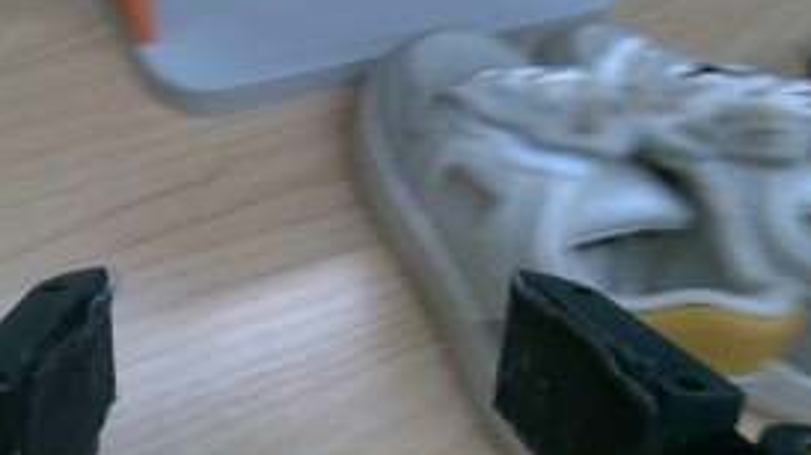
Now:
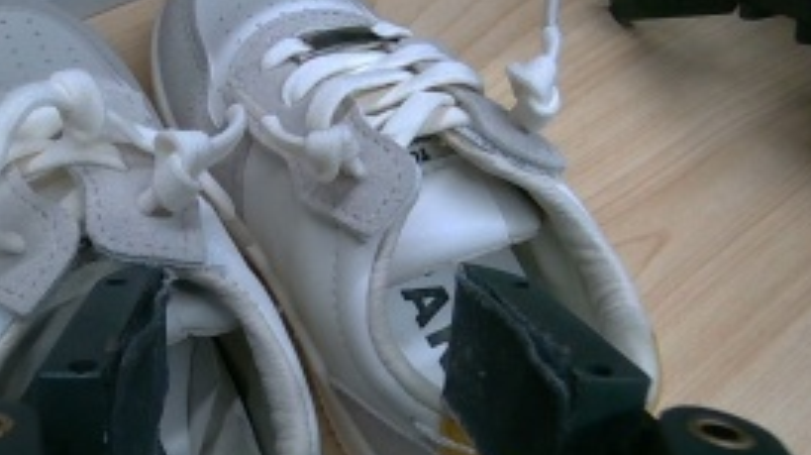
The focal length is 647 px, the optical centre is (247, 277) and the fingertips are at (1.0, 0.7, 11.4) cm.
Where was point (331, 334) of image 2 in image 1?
[749, 233]
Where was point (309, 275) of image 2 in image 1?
[730, 194]
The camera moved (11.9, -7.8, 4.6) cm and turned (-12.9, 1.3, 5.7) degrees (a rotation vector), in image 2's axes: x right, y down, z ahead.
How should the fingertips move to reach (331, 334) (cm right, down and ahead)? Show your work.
In image 1: (749, 233)
Lens distortion: small
Without the rotation = (749, 233) rotated by (12.9, -1.3, -5.7) degrees = (736, 32)
Disparity in x = 736 − 331 = 405 px
Pixels from centre = 736 − 247 = 489 px
Depth = (focal length × move right − pixels from centre × move ahead) / disparity = (647 × 11.9 − 489 × 4.6) / 405 = (7699.3 − 2249.4) / 405 = 5449.9 / 405 = 13.5 cm
Right of the camera = (x − centre x) × depth / focal length = (331 − 247) × 13.5 / 647 = 1.8 cm
Down from the camera = (y − centre y) × depth / focal length = (334 − 277) × 13.5 / 647 = 1.2 cm
Offset = (right, down, depth) − fingertips = (1.8, 1.2, 13.5) − (1.0, 0.7, 11.4) = (0.8, 0.5, 2.1) cm
Between the fingers? no
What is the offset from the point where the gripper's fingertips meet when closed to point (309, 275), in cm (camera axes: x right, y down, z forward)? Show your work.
In image 1: (730, 194)
Lens distortion: small
Without the rotation = (730, 194) rotated by (12.9, -1.3, -5.7) degrees = (719, -9)
Disparity in x = 719 − 309 = 410 px
Pixels from centre = 719 − 247 = 472 px
Depth = (focal length × move right − pixels from centre × move ahead) / disparity = (647 × 11.9 − 472 × 4.6) / 410 = (7699.3 − 2171.2) / 410 = 5528.1 / 410 = 13.5 cm
Right of the camera = (x − centre x) × depth / focal length = (309 − 247) × 13.5 / 647 = 1.3 cm
Down from the camera = (y − centre y) × depth / focal length = (275 − 277) × 13.5 / 647 = 0.0 cm
Offset = (right, down, depth) − fingertips = (1.3, 0.0, 13.5) − (1.0, 0.7, 11.4) = (0.3, -0.7, 2.1) cm
Between the fingers? no
